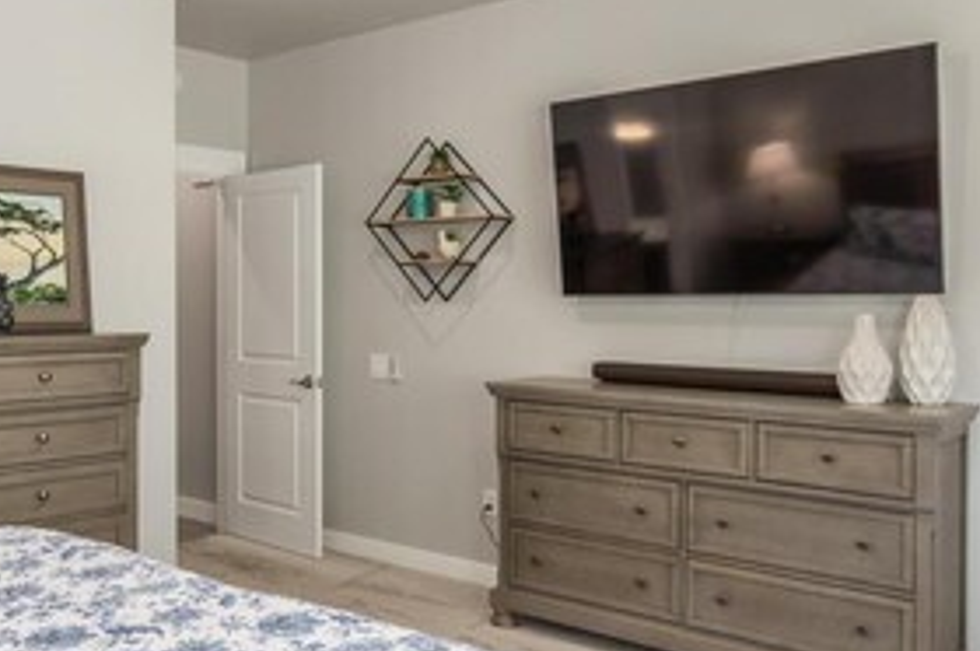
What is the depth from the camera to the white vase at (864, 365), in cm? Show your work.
Edges: (864, 313), (864, 406)
Real size parallel to the image plane: about 30.1 cm
Apparent size = 406 - 313 = 93 px
Focal length: about 1040 px
Depth = focal length * real size / apparent size = 1040 * 30.1 / 93 = 336.6 cm
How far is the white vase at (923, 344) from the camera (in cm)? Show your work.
Edges: (927, 295), (927, 407)
Real size parallel to the image plane: about 35.1 cm
Apparent size = 407 - 295 = 112 px
Depth = focal length * real size / apparent size = 1040 * 35.1 / 112 = 325.9 cm
